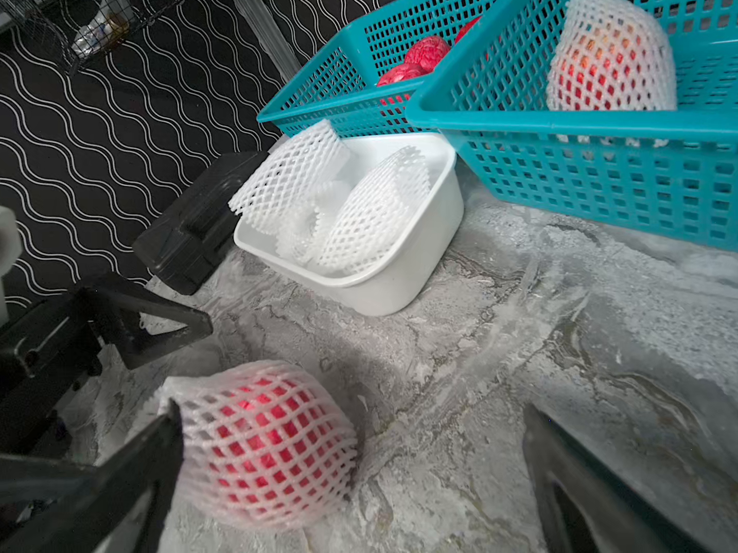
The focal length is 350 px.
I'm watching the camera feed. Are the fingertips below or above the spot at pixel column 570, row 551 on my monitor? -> Above.
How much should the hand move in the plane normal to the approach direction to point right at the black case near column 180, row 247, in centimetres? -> 24.1 centimetres to the left and 13.3 centimetres down.
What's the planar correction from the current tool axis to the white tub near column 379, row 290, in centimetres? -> 1.5 centimetres to the right and 5.9 centimetres down.
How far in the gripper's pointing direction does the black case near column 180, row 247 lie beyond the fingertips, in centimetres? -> 34.9 centimetres.
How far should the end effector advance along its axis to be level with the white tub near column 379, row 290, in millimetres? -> 150 millimetres.
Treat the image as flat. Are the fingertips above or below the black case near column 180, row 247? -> Below.
